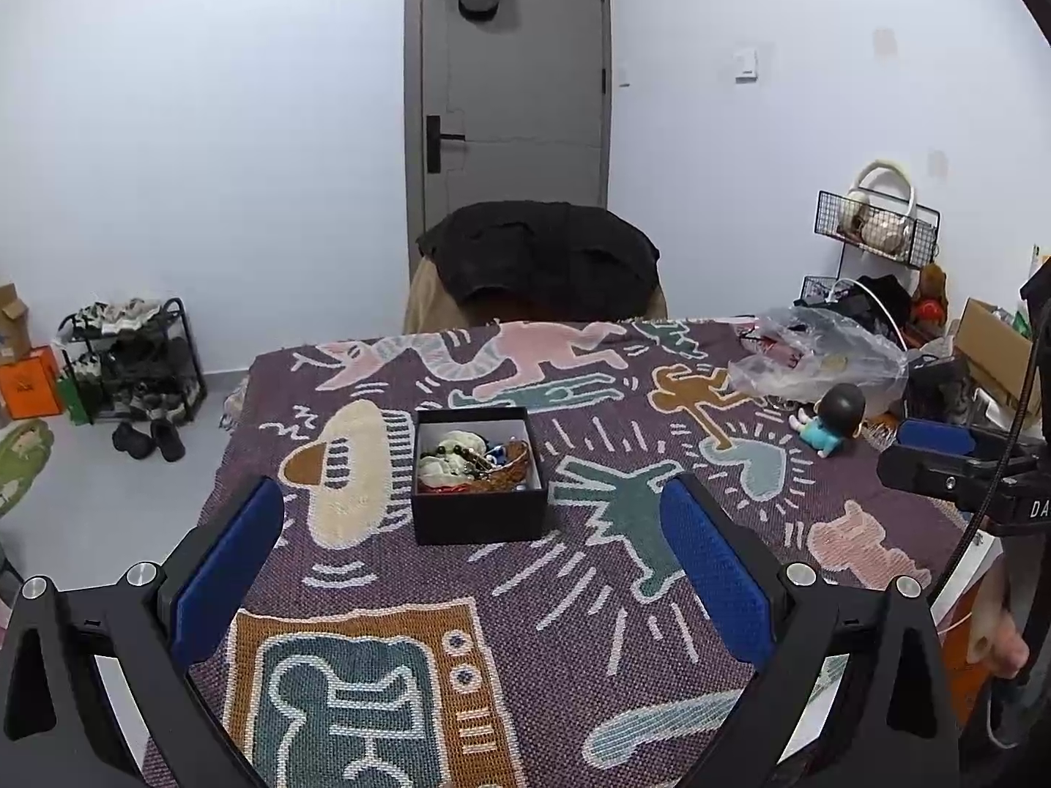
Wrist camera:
length the black jacket please
Give it in cm. No need to be exact. Just the number. 49
Of the shoe rack and the patterned purple cloth, which one is farther from the camera? shoe rack
Distance, the black jacket at (x=543, y=261) to the shoe rack at (x=131, y=360), in cm? No need to be exact. Just the number. 173
What's nearer the camera in this picture, the black open box or the black jacket? black open box
